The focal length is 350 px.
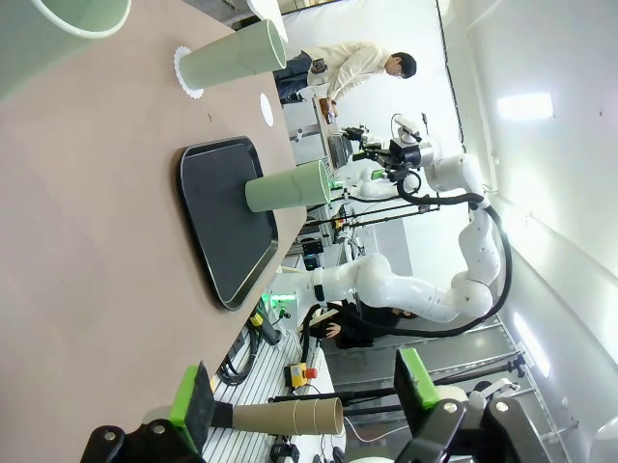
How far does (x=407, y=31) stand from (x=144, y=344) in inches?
140.72

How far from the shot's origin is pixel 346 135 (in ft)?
8.555

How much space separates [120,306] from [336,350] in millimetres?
4148

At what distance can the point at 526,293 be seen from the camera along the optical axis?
3253mm

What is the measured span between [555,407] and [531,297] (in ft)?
3.948

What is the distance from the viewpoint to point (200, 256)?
19.16 inches

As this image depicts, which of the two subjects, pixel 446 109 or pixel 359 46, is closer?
pixel 359 46

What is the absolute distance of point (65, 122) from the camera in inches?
10.42

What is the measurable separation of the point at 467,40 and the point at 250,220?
377.2 centimetres

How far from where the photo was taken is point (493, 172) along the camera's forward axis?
3.728m

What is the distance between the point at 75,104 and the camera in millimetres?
279

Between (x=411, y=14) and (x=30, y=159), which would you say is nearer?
(x=30, y=159)

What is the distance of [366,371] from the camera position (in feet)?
12.592

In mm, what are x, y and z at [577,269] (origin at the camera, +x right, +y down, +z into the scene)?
(2188, 269, 2226)

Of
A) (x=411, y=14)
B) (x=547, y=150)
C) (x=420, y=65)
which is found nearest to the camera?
(x=547, y=150)

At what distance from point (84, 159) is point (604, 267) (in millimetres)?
2863

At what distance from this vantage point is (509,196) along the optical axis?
134.63 inches

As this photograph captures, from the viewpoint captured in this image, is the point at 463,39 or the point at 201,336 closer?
the point at 201,336

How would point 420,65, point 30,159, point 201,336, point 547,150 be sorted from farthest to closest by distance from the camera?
point 420,65 → point 547,150 → point 201,336 → point 30,159

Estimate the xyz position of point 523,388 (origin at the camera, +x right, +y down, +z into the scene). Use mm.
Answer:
(2159, 1517, 2794)

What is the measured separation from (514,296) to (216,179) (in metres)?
4.046

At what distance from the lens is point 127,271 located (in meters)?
0.336

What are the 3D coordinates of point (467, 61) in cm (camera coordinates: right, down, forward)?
(178.7, -195.5, 328.1)
